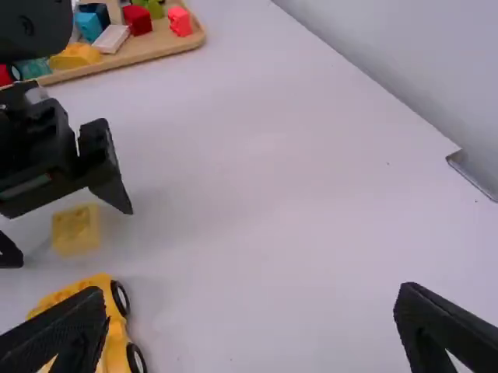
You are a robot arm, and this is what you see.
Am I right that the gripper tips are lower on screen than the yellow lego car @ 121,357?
no
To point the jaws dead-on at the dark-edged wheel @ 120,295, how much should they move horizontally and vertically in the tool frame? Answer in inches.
left by 3.7 inches, down by 3.6 inches
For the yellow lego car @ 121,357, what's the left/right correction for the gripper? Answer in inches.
left by 3.1 inches
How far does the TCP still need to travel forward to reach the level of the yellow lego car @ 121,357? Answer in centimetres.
about 5.1 centimetres
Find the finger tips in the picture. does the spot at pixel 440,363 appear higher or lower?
lower
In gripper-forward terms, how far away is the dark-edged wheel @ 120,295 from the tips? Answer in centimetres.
about 9.3 centimetres
